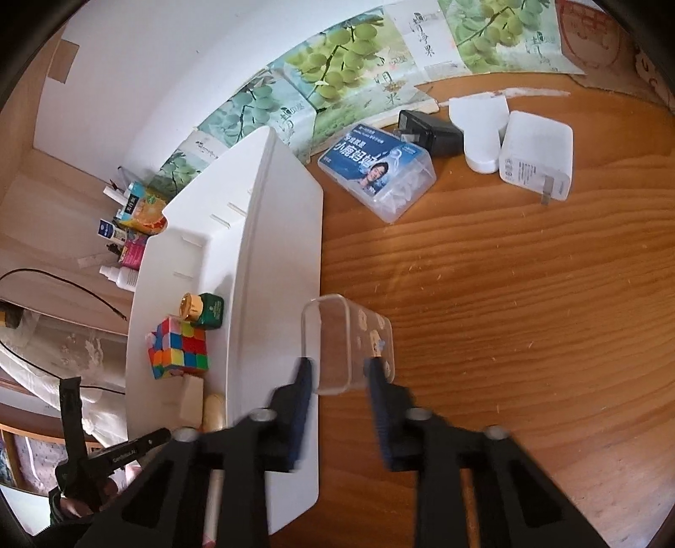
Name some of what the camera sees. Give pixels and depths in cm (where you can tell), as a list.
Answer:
- bin (278,235): 16.1 cm
- white case (479,130): 14.6 cm
- blue-labelled floss box (379,173): 16.6 cm
- clear plastic box (349,342)
- white charger (538,153): 11.2 cm
- black charger (428,130): 15.2 cm

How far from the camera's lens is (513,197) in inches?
5.64

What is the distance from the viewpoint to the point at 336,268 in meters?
0.205

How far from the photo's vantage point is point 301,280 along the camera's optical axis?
0.594 ft

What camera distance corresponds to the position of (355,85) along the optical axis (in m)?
0.248

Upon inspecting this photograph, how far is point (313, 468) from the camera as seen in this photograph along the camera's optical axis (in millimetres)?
157

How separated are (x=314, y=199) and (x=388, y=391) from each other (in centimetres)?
17.4

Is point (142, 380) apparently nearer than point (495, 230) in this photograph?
No

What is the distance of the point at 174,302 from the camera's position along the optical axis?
0.295 m

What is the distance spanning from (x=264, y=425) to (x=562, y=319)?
162 millimetres

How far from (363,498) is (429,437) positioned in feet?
0.419

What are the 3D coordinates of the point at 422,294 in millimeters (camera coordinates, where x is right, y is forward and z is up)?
(53, 164, 2)

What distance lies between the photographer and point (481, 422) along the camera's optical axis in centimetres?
12.4

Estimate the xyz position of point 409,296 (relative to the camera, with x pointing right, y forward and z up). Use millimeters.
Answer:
(45, 169, 1)

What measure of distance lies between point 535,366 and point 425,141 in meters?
0.166

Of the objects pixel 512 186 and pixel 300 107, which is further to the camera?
pixel 300 107

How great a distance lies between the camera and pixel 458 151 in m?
0.161

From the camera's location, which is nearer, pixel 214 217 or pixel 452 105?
pixel 452 105
